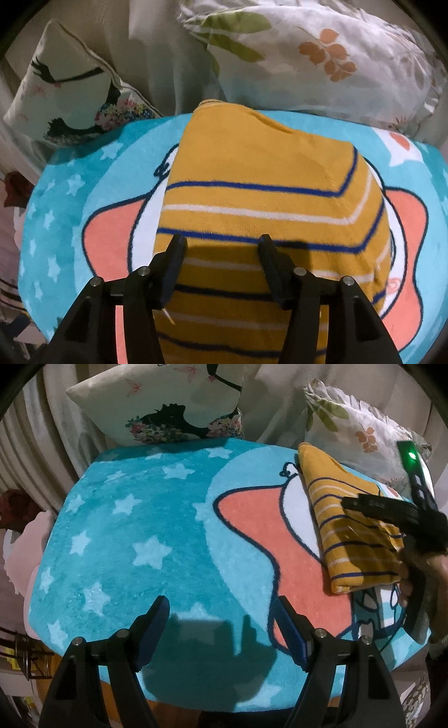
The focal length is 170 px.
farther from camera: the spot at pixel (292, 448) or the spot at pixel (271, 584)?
spot at pixel (292, 448)
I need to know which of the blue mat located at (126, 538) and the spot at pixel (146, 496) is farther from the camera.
spot at pixel (146, 496)
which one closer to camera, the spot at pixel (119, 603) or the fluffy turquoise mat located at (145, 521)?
spot at pixel (119, 603)
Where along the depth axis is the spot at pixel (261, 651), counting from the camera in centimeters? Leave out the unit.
17.2
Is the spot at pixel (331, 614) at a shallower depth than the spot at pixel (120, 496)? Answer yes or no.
yes
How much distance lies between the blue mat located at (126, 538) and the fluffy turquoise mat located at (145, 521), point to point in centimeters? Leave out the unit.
4.0
